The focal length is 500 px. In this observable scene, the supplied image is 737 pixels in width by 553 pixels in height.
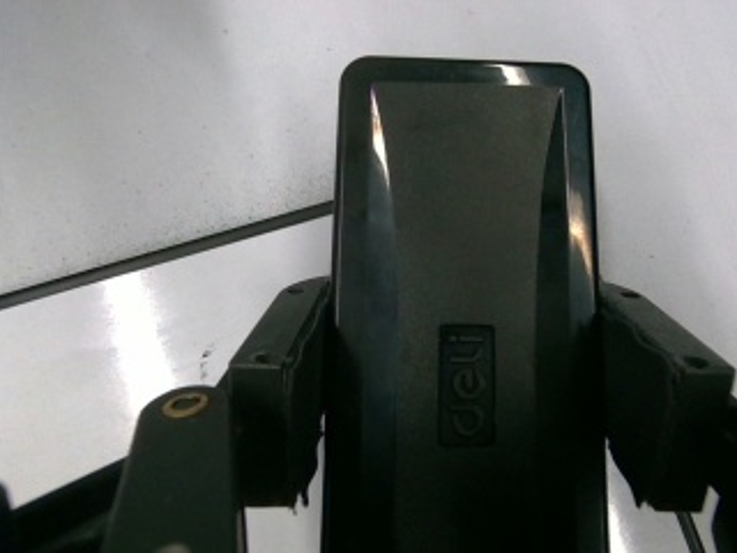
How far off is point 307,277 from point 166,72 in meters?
0.064

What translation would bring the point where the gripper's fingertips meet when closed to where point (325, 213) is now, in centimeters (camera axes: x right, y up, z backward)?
(-2.7, 2.2, -1.2)

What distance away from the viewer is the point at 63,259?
0.122 metres

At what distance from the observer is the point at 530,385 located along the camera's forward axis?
0.076 metres

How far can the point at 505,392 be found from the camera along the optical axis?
7.6 cm

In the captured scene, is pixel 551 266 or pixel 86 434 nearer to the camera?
pixel 551 266

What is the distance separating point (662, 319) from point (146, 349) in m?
0.105

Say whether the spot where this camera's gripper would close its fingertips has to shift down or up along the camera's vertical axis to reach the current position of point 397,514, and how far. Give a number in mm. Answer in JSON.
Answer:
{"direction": "down", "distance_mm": 29}

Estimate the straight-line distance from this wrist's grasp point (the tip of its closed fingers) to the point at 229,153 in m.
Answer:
0.065

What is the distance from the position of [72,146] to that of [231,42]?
47 millimetres

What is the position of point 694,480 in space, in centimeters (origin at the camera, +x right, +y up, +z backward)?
(4.2, -2.6, -6.0)

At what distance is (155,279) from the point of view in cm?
11.9

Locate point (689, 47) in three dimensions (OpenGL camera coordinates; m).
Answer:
(0.092, 0.066, -0.136)

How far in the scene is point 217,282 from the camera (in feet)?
0.392

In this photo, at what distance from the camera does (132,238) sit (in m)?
0.123

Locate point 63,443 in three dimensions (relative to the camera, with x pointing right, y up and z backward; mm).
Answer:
(-66, -36, -113)

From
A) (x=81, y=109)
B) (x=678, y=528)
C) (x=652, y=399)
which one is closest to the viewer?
(x=652, y=399)

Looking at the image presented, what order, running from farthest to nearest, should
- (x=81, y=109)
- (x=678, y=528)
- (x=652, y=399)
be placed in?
(x=81, y=109) → (x=678, y=528) → (x=652, y=399)

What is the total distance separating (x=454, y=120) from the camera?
8.3cm

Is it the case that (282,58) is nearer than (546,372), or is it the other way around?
(546,372)

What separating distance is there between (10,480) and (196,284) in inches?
2.20

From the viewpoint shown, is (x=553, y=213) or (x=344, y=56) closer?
(x=553, y=213)

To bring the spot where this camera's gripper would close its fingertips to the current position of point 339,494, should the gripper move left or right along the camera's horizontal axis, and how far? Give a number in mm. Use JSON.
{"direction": "left", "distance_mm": 21}

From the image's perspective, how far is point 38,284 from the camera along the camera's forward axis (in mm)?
121

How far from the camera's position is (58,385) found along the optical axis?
0.115 metres

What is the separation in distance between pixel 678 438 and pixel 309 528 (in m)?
0.070
